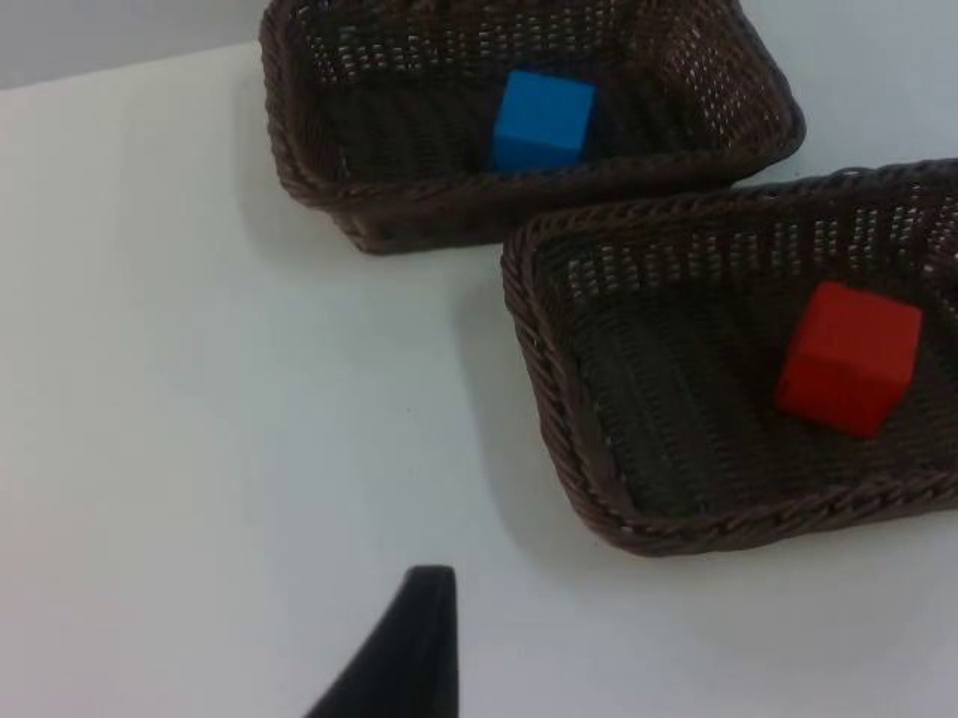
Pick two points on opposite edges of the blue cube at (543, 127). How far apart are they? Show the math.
Real size ≈ 5.1 cm
Endpoints: (495, 119), (587, 136)
Size in the image = √((587 − 495)² + (136 − 119)²) = 94 px
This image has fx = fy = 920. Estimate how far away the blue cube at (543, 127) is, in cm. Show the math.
Distance from the camera = focal length × real size ÷ size in the image = 920 × 5.1 ÷ 94 = 49.9 cm
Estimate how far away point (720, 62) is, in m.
0.570
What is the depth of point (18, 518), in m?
0.430
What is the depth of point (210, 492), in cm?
44.1
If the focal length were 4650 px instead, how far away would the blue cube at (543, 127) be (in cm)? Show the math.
Distance from the camera = focal length × real size ÷ size in the image = 4650 × 5.1 ÷ 94 = 252.3 cm
